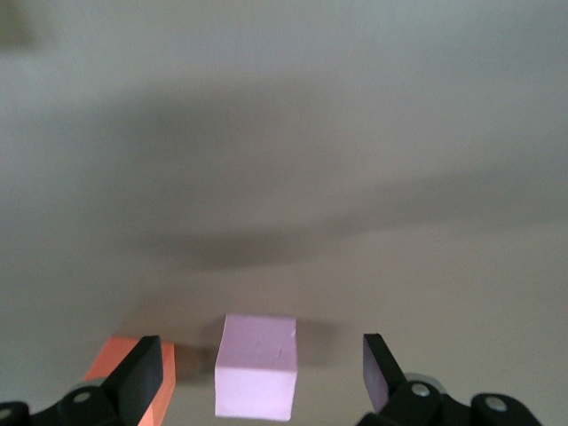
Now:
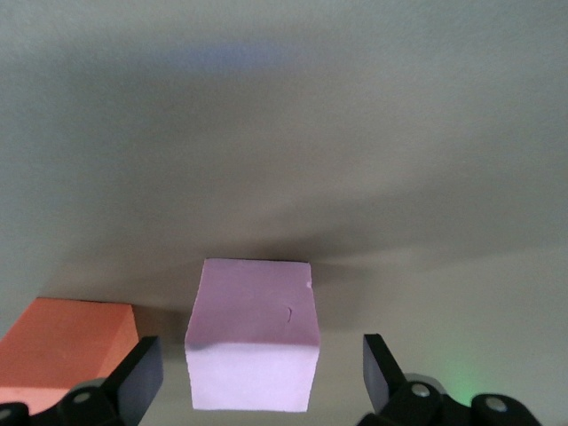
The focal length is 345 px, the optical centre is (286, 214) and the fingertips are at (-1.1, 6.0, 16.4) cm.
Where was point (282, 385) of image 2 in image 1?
[273, 399]
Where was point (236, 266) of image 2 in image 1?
[247, 319]
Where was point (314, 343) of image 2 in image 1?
[294, 370]
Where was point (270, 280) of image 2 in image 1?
[269, 330]
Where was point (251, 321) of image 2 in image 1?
[255, 355]
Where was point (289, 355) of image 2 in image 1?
[278, 378]
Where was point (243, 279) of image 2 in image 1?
[252, 328]
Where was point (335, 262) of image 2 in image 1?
[313, 317]
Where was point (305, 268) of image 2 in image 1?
[292, 321]
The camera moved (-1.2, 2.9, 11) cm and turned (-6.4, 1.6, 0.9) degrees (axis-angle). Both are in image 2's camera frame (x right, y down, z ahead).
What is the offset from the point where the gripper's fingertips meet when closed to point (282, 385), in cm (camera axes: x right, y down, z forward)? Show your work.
Same point in image 1: (273, 399)
Lens distortion: small, but there's too little parallax to triangulate reliably
Depth: about 16.5 cm
Right of the camera = (x - centre x) * depth / focal length = (282 - 286) * 16.5 / 345 = -0.2 cm
Down from the camera = (y - centre y) * depth / focal length = (385 - 214) * 16.5 / 345 = 8.2 cm
From the fingertips = (right, down, depth) - fingertips = (-0.2, 8.2, 16.5) - (-1.1, 6.0, 16.4) = (0.9, 2.2, 0.1) cm
Between the fingers? no
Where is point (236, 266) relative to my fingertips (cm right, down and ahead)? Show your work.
Same point in image 1: (247, 319)
Lens distortion: small, but there's too little parallax to triangulate reliably
Depth: about 19.6 cm
Right of the camera = (x - centre x) * depth / focal length = (236 - 286) * 19.6 / 345 = -2.8 cm
Down from the camera = (y - centre y) * depth / focal length = (266 - 214) * 19.6 / 345 = 3.0 cm
From the fingertips = (right, down, depth) - fingertips = (-2.8, 3.0, 19.6) - (-1.1, 6.0, 16.4) = (-1.7, -3.0, 3.2) cm
Between the fingers? no
